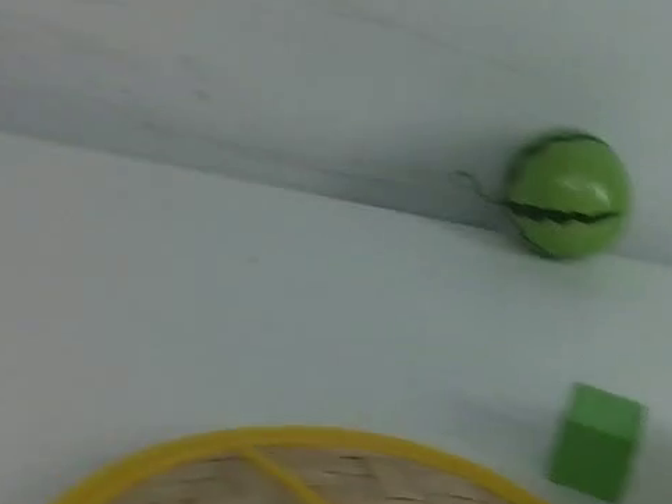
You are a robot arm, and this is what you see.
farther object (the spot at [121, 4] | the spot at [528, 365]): The spot at [121, 4]
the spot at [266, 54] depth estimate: 0.752 m
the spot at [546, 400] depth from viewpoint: 0.586 m
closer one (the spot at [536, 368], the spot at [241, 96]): The spot at [536, 368]
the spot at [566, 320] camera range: 0.662 m
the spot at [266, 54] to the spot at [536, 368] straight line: 0.260 m
